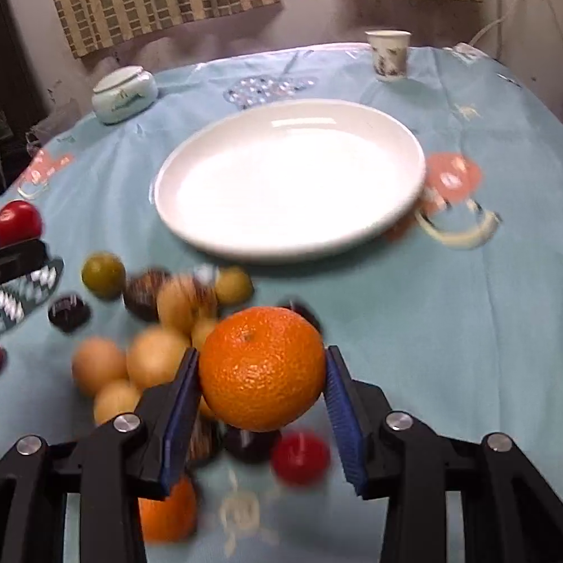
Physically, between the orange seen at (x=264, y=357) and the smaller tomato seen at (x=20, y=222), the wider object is the orange.
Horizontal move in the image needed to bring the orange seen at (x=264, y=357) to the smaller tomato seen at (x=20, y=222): left.
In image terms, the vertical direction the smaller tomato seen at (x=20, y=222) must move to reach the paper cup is up.
